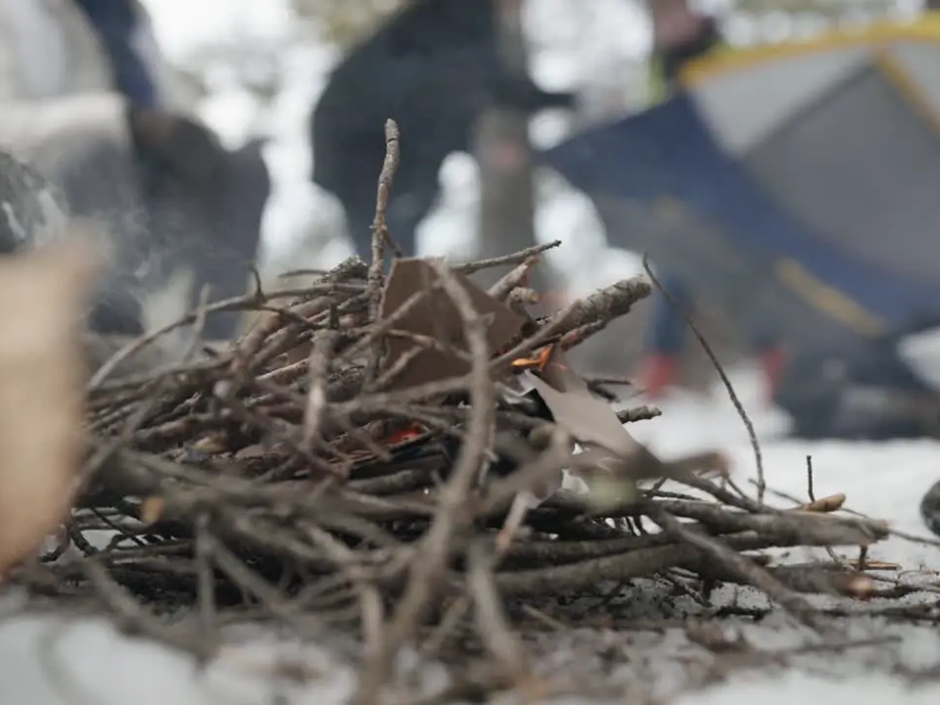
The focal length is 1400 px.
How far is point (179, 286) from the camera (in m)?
1.716
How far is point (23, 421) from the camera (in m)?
0.608
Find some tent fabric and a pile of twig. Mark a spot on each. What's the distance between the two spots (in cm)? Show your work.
Tent fabric: pixel (730, 208), depth ~ 424.0 cm
Pile of twig: pixel (398, 481), depth ~ 83.7 cm
Difference across the image ~ 110.1 cm
Depth difference = 424.0 - 83.7 = 340.3 cm
Straight-line distance = sqrt(difference across the image**2 + depth difference**2) = sqrt(110.1**2 + 340.3**2) = 357.7 cm
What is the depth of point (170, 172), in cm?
218.9
